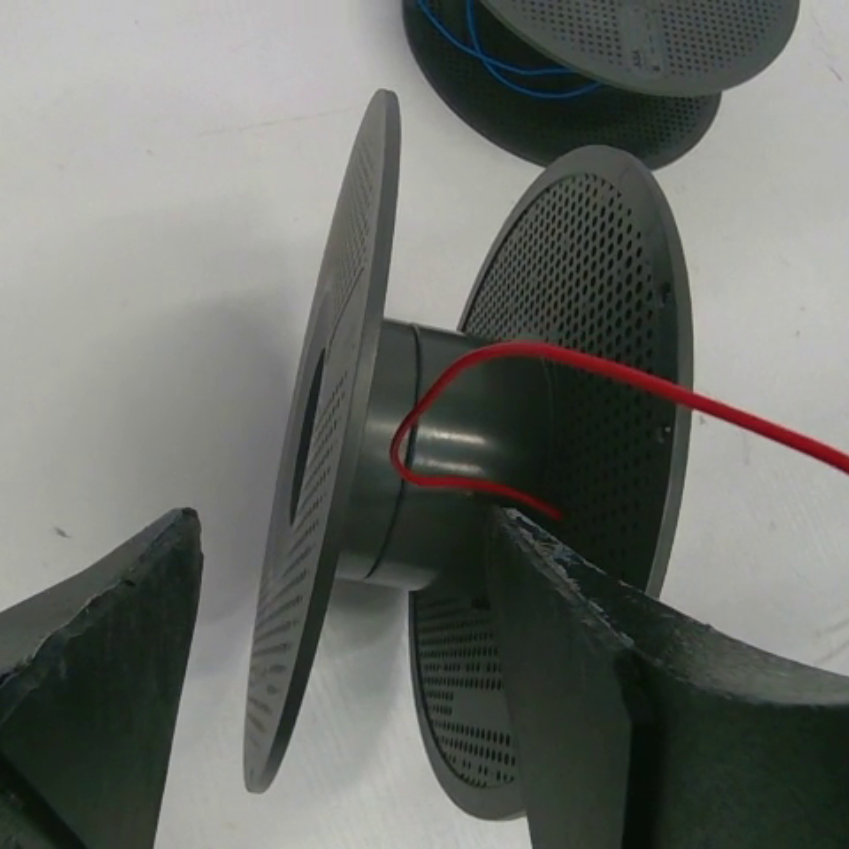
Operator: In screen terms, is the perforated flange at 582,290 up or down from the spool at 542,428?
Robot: up
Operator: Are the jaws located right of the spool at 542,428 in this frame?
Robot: no
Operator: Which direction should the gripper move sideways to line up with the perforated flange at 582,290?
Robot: right
